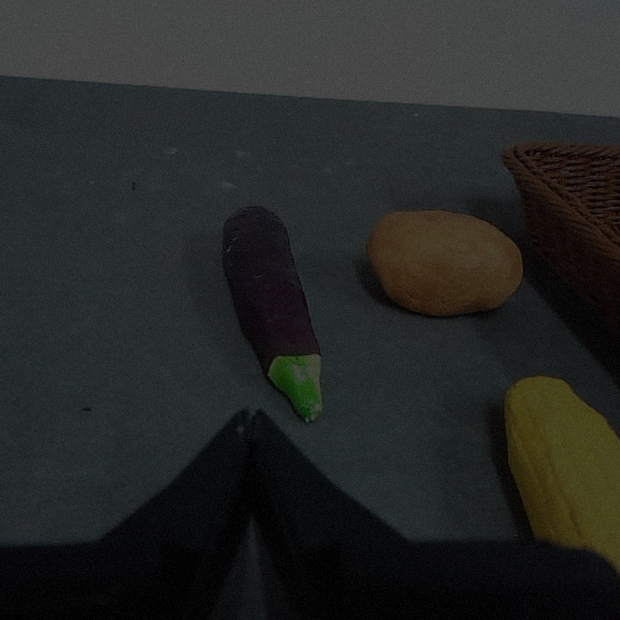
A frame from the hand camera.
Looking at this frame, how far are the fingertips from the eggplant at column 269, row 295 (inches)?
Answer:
7.1 inches
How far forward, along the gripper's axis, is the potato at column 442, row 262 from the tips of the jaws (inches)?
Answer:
8.1 inches
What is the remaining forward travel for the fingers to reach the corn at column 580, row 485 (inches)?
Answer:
2.6 inches
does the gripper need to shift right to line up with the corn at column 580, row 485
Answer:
Yes
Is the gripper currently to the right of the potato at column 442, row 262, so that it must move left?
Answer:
No
